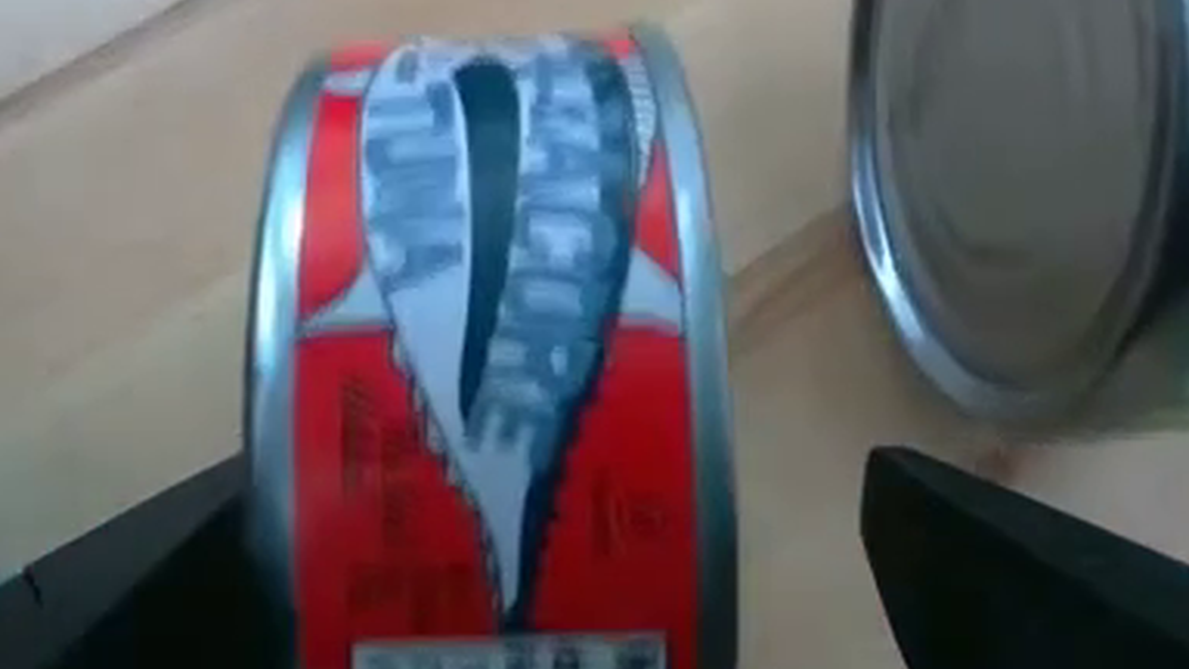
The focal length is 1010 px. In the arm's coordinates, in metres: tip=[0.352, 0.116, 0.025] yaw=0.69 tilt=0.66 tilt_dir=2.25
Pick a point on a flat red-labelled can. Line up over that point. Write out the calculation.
Flat red-labelled can: pixel (496, 413)
Spot straight below the gripper: (581, 485)
Gap right in the image ≈ -0.011 m
Gap up in the image ≈ 0.000 m
Image right, in the arm's axes = (cos(yaw), sin(yaw)) = (cos(0.69), sin(0.69)) = (0.771, 0.637)
Image up, in the arm's axes = (-sin(yaw), cos(yaw)) = (-0.637, 0.771)
Move = gap right × image right + gap up × image up = -0.011 × (0.771, 0.637) + 0.000 × (-0.637, 0.771) = (-0.008, -0.007) m
Goal = tip + move = (0.352, 0.116) + (-0.008, -0.007) = (0.344, 0.109) m
Length of the move = √((-0.008)² + (-0.007)²) = 0.011 m
Lined up already (within 0.02 m)? 0.011 < 0.02, so yes
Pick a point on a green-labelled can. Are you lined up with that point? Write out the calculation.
Green-labelled can: pixel (1165, 85)
Spot straight below the gripper: (581, 485)
Gap right in the image ≈ 0.052 m
Gap up in the image ≈ 0.033 m
Image right, in the arm's axes = (cos(yaw), sin(yaw)) = (cos(0.69), sin(0.69)) = (0.771, 0.637)
Image up, in the arm's axes = (-sin(yaw), cos(yaw)) = (-0.637, 0.771)
Move = gap right × image right + gap up × image up = 0.052 × (0.771, 0.637) + 0.033 × (-0.637, 0.771) = (0.019, 0.059) m
Goal = tip + move = (0.352, 0.116) + (0.019, 0.059) = (0.371, 0.175) m
Length of the move = √(0.019² + 0.059²) = 0.062 m
Lined up (within 0.02 m)? 0.062 ≥ 0.02, so no
